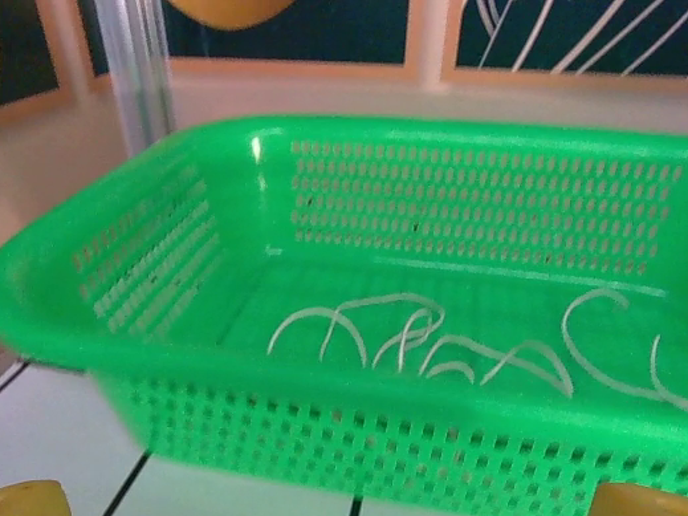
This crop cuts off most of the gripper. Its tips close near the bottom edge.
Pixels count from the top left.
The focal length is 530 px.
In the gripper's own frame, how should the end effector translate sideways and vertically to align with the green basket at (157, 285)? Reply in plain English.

Shift 9.0 centimetres to the left and 3.8 centimetres down.

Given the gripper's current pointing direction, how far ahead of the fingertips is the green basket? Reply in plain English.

19.4 centimetres.

